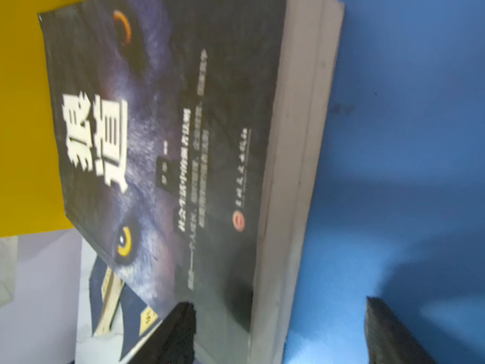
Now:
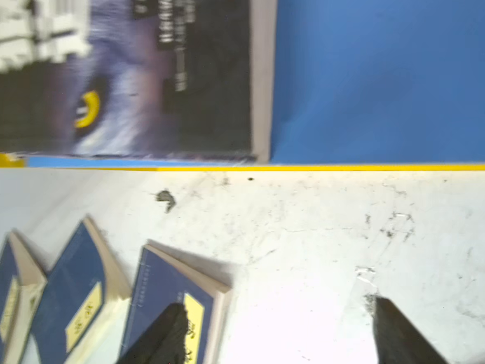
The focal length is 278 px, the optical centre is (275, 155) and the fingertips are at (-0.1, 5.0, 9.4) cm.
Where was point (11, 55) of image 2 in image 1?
[80, 155]
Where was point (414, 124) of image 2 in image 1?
out of view
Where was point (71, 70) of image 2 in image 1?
[115, 199]
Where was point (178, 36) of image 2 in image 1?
[191, 233]
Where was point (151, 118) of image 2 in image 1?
[166, 292]
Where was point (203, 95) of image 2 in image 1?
[206, 308]
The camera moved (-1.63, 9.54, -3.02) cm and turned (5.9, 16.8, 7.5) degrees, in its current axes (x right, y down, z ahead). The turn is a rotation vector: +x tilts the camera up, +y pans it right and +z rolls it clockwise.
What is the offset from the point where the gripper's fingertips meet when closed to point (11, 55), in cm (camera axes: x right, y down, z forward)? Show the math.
In image 1: (80, 155)
Lens distortion: small
Corrected for the turn = (80, 155) rotated by (-5.9, -16.8, -7.5) degrees = (-78, 229)
Shift in y = 229 − 55 = 174 px
Pixels from centre = 229 − 155 = 74 px
Depth = (focal length × move down − pixels from centre × move ahead) / shift = (278 × 9.54 − 74 × (-3.02)) / 174 = (2652.12 − (-223.48)) / 174 = 2875.6 / 174 = 16.5 cm
Right of the camera ≈ -15.7 cm
Down from the camera ≈ -5.6 cm
From the fingertips = (right, down, depth) − fingertips = (-15.7, -5.6, 16.5) − (-0.1, 5.0, 9.4) = (-15.6, -10.6, 7.1) cm
Would the fingertips close on that exact spot? no
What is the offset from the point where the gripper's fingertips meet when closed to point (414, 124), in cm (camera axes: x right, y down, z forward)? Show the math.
In image 1: out of view, so can't triangulate
Depth ≈ 11.5 cm
Right of the camera = (x − centre x) × depth / focal length = (414 − 275) × 11.5 / 278 = 5.8 cm
Down from the camera = (y − centre y) × depth / focal length = (124 − 155) × 11.5 / 278 = -1.3 cm
From the fingertips = (right, down, depth) − fingertips = (5.8, -1.3, 11.5) − (-0.1, 5.0, 9.4) = (5.9, -6.3, 2.1) cm
Would the fingertips close on that exact spot? no
